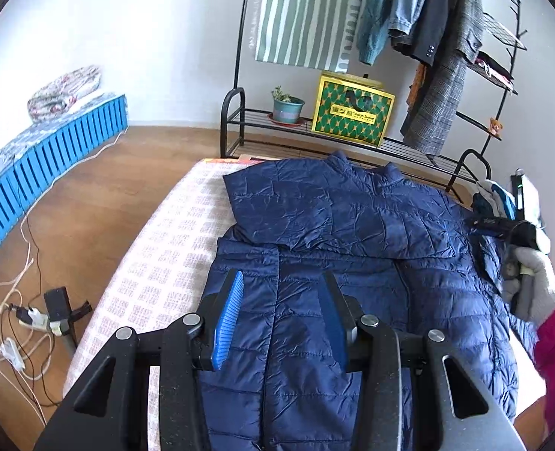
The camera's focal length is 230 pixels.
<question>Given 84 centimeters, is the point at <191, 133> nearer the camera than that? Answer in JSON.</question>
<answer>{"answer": false}</answer>
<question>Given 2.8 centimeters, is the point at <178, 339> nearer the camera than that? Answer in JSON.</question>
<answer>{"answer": false}</answer>
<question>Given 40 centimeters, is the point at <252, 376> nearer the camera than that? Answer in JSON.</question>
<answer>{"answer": true}</answer>
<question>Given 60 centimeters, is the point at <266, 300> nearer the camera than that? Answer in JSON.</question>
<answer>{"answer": true}</answer>
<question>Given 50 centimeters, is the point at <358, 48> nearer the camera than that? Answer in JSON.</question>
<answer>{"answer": false}</answer>
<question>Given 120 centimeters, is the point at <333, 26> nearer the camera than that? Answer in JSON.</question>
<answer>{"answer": true}</answer>
